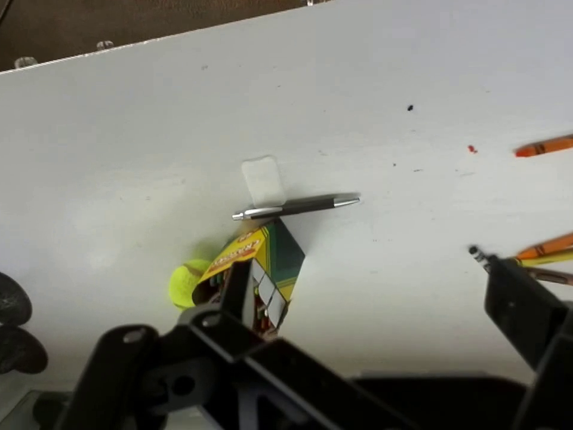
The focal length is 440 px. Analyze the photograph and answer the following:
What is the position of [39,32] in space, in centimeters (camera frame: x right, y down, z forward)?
(-77.7, -57.5, 139.2)

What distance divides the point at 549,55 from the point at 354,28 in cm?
15.3

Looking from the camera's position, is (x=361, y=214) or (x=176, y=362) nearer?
(x=176, y=362)

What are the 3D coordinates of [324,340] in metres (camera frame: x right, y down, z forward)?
(0.046, 0.150, 0.522)

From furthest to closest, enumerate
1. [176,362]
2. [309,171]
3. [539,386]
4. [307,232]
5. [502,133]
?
[307,232] → [309,171] → [502,133] → [176,362] → [539,386]

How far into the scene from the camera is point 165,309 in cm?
56.0

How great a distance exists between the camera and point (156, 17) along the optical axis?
50.12 inches

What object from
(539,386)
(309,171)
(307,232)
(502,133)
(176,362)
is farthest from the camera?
(307,232)

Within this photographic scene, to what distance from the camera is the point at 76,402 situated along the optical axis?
86 mm

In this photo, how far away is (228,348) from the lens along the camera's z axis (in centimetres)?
10.2

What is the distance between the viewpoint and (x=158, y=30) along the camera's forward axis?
1.289 m

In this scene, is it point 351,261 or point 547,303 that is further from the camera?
point 351,261

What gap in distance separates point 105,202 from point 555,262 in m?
0.475

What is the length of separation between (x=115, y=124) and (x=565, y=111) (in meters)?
0.418

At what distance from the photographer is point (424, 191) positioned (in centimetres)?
41.3

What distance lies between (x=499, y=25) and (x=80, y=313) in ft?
1.923

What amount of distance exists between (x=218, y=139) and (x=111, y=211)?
16.9cm

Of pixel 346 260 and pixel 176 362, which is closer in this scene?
pixel 176 362

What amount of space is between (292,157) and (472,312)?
0.818 ft

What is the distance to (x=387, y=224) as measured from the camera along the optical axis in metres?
0.438

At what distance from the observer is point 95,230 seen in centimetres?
52.9

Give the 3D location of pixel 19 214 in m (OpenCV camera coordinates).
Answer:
(-0.330, -0.001, 0.545)

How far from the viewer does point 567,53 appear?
0.337m
